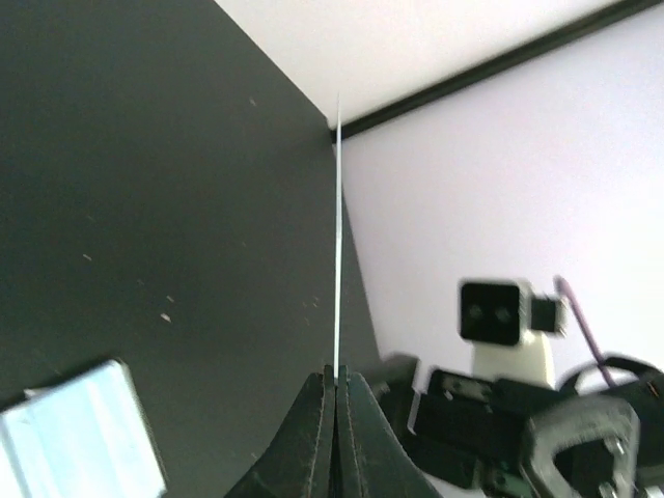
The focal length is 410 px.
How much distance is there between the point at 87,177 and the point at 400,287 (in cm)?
63.1

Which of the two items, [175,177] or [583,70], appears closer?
[175,177]

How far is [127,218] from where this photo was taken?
33.5cm

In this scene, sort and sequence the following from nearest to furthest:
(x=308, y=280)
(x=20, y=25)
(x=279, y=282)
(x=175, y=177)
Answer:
(x=20, y=25)
(x=175, y=177)
(x=279, y=282)
(x=308, y=280)

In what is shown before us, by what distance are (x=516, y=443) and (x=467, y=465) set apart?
0.03 meters

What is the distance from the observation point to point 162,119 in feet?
1.35

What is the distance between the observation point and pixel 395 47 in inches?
29.36

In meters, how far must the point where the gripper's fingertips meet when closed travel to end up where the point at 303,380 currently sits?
0.43

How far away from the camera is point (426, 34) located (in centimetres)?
72.9

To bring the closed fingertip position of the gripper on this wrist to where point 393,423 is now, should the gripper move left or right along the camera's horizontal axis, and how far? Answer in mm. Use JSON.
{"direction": "right", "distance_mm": 37}

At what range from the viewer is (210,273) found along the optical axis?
1.336 feet

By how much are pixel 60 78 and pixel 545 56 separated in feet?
2.71

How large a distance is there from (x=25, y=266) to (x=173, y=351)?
127 millimetres

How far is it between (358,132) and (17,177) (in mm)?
756

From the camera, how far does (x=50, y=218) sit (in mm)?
277

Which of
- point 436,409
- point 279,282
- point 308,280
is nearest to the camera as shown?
point 436,409

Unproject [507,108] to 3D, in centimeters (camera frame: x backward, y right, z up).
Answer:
(-80.6, 34.8, 28.6)

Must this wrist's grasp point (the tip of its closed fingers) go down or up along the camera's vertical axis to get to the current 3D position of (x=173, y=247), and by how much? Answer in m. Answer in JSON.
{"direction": "up", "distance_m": 0.038}

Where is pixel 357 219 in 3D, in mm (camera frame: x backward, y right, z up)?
(-906, 54, 73)

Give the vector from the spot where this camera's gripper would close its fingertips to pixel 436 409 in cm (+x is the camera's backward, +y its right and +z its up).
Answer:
(-16.9, 6.7, -6.9)

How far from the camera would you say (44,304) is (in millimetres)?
256

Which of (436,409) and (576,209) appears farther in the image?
(576,209)

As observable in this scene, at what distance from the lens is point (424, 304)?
2.650 feet

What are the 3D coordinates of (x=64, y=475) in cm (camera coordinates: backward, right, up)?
(-23.3, -15.5, -12.9)

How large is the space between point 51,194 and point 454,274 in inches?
26.61

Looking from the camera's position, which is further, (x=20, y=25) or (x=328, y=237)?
(x=328, y=237)

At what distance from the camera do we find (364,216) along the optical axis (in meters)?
0.90
